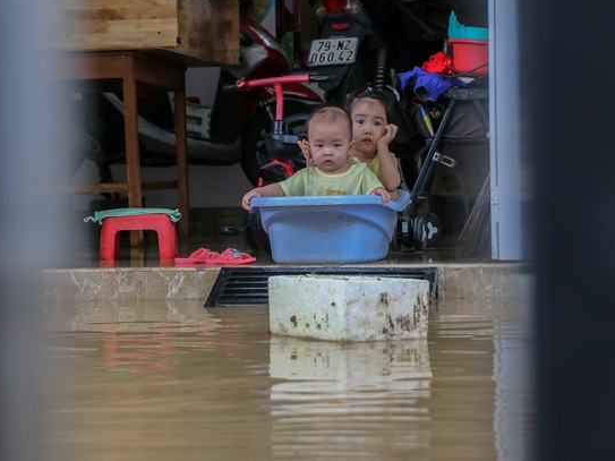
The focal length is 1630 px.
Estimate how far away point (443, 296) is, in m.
5.36
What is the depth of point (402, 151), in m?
6.56
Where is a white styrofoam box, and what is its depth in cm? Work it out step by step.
Position in the image: (348, 307)
Endpoints: (268, 305), (427, 309)
Apparent span = √((427 − 268)² + (309 − 305)²) = 159 px
True span ≈ 43.2 cm
Depth = focal length × true span ÷ apparent span = 1630 × 43.2 ÷ 159 = 442.9 cm
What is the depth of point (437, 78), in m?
6.06
